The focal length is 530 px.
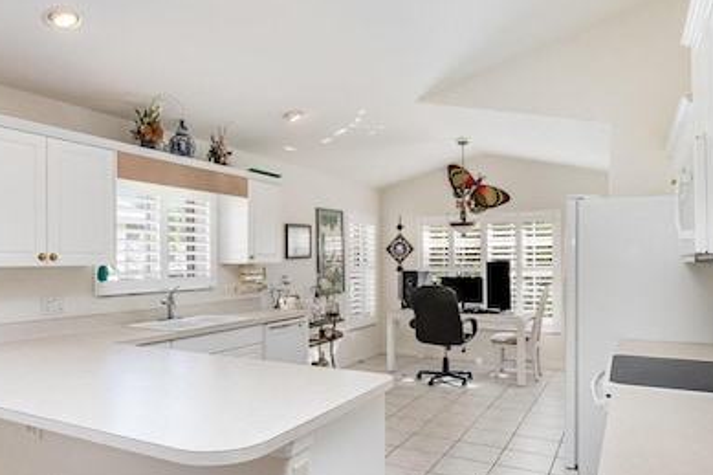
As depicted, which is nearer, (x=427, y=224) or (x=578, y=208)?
(x=578, y=208)

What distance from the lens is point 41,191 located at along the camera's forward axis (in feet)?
8.93

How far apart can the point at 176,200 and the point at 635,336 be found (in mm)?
3102

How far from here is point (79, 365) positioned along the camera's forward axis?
2096 millimetres

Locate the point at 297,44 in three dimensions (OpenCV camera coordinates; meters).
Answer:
(-0.34, -1.09, 3.07)

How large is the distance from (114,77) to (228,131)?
4.21 feet

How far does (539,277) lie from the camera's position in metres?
6.56

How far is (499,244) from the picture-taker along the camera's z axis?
265 inches

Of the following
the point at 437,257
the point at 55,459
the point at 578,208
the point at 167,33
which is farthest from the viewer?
the point at 437,257

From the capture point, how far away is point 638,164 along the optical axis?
3.83 metres

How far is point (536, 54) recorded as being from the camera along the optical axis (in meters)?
4.01

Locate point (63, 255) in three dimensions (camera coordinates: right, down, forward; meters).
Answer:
(-1.62, 0.10, 2.83)

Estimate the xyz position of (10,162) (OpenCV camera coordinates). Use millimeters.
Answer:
(-1739, -373, 2578)

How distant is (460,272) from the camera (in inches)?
273

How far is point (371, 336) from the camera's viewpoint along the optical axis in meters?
6.95

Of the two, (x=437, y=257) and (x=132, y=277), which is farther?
(x=437, y=257)

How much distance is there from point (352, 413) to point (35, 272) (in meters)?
2.19

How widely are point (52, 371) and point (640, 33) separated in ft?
13.4

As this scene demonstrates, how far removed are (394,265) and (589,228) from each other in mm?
4128

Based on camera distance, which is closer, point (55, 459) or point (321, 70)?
point (55, 459)

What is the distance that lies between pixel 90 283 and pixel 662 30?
13.5ft

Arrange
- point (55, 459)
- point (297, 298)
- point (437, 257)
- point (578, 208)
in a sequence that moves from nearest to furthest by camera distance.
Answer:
point (55, 459) < point (578, 208) < point (297, 298) < point (437, 257)

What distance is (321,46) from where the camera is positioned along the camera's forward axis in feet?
10.3
